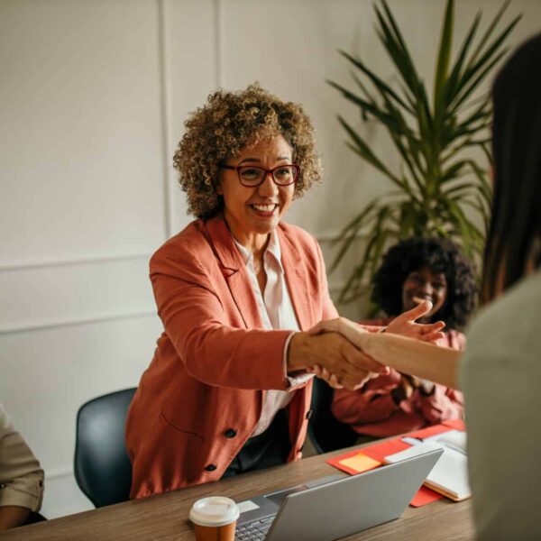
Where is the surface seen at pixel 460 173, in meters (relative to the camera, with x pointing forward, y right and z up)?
(3.54, 0.94, 0.48)

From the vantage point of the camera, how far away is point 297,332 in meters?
1.52

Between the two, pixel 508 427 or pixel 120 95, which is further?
pixel 120 95

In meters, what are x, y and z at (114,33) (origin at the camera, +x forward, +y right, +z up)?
(2.89, -0.63, 0.95)

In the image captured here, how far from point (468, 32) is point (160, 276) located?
2791 millimetres

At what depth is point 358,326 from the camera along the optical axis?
1565 millimetres

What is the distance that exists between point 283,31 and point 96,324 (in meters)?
1.58

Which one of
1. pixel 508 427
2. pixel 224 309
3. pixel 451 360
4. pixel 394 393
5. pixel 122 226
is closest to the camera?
pixel 508 427

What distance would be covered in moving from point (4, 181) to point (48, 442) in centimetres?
109

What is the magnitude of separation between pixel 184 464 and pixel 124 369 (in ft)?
4.54

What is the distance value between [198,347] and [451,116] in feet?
7.20

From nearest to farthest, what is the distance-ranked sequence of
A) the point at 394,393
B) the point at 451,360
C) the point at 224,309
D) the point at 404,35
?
the point at 451,360
the point at 224,309
the point at 394,393
the point at 404,35

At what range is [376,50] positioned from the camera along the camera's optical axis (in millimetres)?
3607

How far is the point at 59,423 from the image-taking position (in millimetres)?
2998

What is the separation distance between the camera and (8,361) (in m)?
2.85

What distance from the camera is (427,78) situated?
3.83 metres

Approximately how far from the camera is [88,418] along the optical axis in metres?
2.03

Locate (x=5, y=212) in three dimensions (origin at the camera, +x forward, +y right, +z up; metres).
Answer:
(2.78, -1.03, 0.23)

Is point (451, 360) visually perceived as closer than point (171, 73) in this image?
Yes

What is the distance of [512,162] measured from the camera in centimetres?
73

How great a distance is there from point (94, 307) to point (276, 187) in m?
1.43

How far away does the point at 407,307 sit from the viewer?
106 inches

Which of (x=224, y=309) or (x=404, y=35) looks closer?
(x=224, y=309)
